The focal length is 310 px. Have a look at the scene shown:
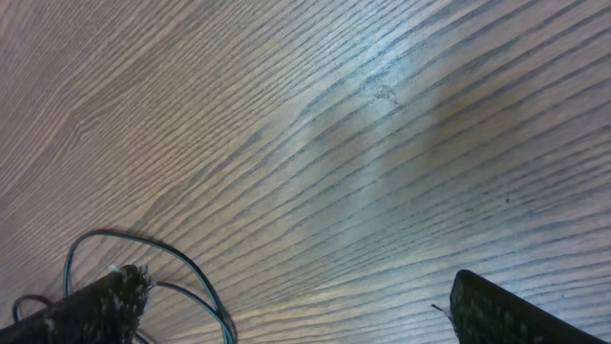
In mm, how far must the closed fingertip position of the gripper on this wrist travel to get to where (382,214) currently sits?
114

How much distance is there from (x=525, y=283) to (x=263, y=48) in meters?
0.21

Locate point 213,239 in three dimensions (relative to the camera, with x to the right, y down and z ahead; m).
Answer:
(-0.072, 0.055, 0.250)

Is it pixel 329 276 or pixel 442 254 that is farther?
pixel 329 276

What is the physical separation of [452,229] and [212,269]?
0.19m

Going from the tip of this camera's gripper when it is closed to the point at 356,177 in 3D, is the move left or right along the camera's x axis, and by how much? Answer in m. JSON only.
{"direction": "right", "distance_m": 0.034}

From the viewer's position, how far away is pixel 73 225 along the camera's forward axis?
0.31m

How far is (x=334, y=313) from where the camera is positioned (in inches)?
9.05

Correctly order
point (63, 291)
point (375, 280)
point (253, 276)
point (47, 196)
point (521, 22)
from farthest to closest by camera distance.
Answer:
point (63, 291) > point (47, 196) > point (253, 276) > point (375, 280) > point (521, 22)

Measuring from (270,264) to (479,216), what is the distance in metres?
0.15

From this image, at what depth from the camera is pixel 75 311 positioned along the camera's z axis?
0.214ft

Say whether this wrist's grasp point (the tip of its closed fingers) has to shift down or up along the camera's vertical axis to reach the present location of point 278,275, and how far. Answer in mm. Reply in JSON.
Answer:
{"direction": "down", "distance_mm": 46}

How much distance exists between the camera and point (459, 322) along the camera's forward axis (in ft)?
0.30

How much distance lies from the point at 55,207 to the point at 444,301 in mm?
360

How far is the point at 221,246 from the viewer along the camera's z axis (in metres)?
0.25

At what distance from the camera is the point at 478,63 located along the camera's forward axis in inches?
6.20

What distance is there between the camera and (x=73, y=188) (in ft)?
0.96

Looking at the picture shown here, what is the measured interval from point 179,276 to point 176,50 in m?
0.19

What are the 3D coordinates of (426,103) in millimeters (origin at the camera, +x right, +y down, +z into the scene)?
(68, -37, 171)

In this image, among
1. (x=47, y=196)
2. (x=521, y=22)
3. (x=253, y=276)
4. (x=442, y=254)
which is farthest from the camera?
(x=47, y=196)

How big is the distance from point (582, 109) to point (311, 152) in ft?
0.46

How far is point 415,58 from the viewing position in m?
0.17

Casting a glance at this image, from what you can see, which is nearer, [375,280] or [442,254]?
[442,254]

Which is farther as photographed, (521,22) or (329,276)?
(329,276)

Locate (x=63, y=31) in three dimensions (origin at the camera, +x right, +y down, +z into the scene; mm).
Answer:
(-191, -111, 244)

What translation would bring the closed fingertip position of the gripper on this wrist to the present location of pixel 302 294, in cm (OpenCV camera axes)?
(0.0, 5.9, 14.0)

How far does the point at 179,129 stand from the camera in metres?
0.23
